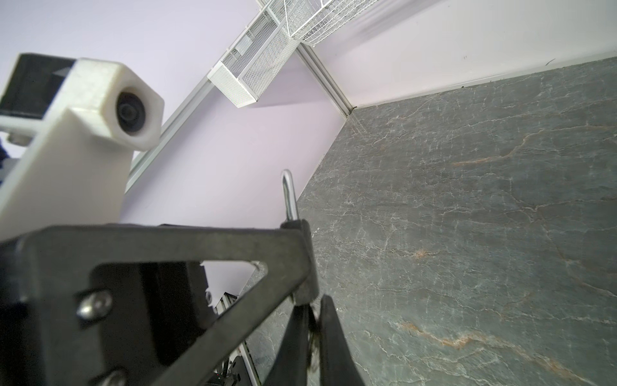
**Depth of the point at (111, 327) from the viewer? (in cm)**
It's about 6.4 cm away.

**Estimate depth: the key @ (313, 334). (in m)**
I'd say 0.074 m.

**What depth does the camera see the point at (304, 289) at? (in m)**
Approximately 0.081 m.

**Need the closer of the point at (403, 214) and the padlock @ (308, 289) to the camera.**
Pretty sure it's the padlock @ (308, 289).

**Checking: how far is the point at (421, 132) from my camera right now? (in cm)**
It's roughly 48.9 cm from the lens.

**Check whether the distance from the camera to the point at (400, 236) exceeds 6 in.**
yes

